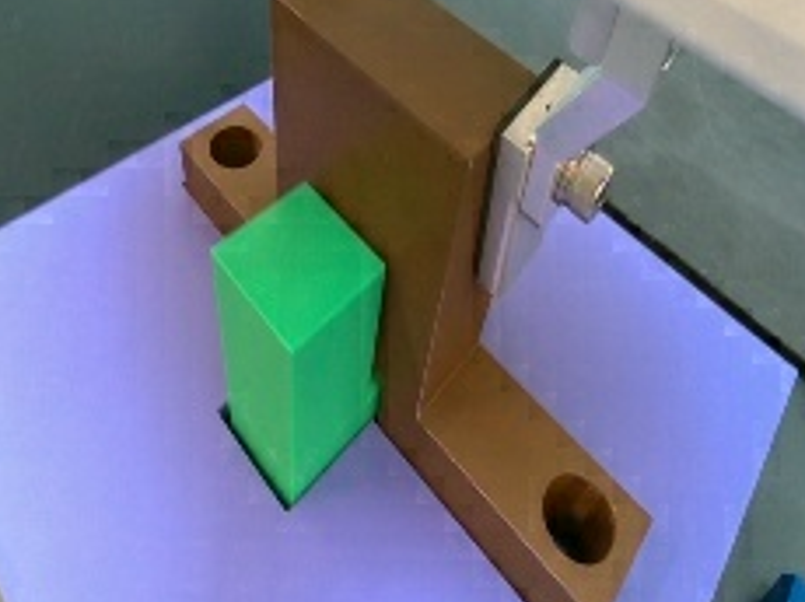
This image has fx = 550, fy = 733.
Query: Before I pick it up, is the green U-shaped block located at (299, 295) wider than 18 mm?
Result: Yes.
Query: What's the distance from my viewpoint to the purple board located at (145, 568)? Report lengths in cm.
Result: About 14.1 cm.
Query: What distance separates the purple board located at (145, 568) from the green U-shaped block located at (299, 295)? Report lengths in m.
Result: About 0.070 m, straight-line.
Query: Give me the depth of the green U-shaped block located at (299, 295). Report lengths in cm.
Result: It's about 12.6 cm away.
